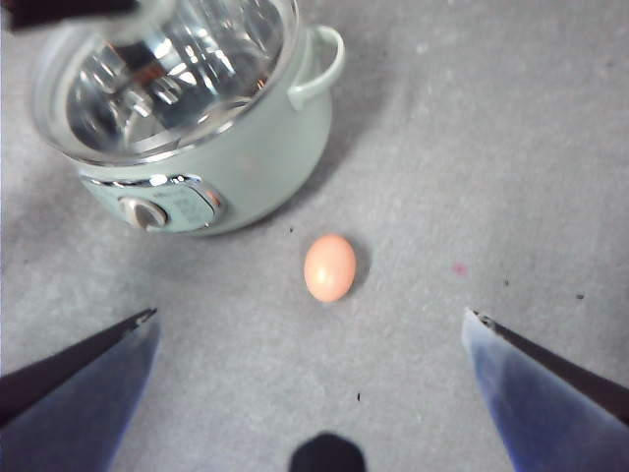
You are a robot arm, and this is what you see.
- Measure how far the spot at pixel x=156, y=196 and the egg at x=328, y=267 are from each other. Answer in a sentence.
- The segment joining the spot at pixel x=156, y=196 and the egg at x=328, y=267 has a length of 14.7 cm.
- Say whether the spot at pixel x=182, y=244 sits closer to the lens than the spot at pixel x=230, y=399 does. Yes or no?
- no
- how far away is the spot at pixel x=14, y=167 from the spot at pixel x=230, y=399
Answer in a sentence.
- The Euclidean distance from the spot at pixel x=230, y=399 to the spot at pixel x=14, y=167 measures 42.7 cm.
- From where this photo was taken, how far away is the egg at x=328, y=267? Answer in a sentence.
- The egg at x=328, y=267 has a depth from the camera of 36.0 cm.
- I want the one farther from the camera, the spot at pixel x=242, y=160 or the spot at pixel x=602, y=58. Answer in a sentence.
- Of the spot at pixel x=242, y=160 and the spot at pixel x=602, y=58, the one sitting further away is the spot at pixel x=602, y=58.
- Depth reading at the spot at pixel x=14, y=167? Tell me briefly.
- The spot at pixel x=14, y=167 sits 55.8 cm from the camera.
- For this image, determine the depth of the spot at pixel x=265, y=284. Answer in a sentence.
- From the viewpoint of this photo, the spot at pixel x=265, y=284 is 40.7 cm away.
- Based on this photo, what's the distance between the spot at pixel x=265, y=284 and the spot at pixel x=182, y=244? Answer in a sentence.
- The straight-line distance between the spot at pixel x=265, y=284 and the spot at pixel x=182, y=244 is 10.5 cm.
